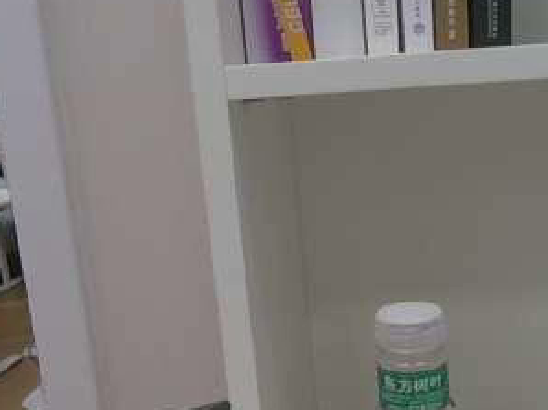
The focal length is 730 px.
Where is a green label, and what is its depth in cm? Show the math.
Location: (420, 394)
Edges: (380, 393), (448, 389)
Size in pixels = √((448 - 380)² + (393 - 389)²) = 68 px
Real size ≈ 3.9 cm
Depth = focal length · real size / size in pixels = 730 · 3.9 / 68 = 41.9 cm
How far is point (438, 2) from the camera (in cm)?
42.5
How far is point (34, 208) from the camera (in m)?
0.657
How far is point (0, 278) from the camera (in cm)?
441.8
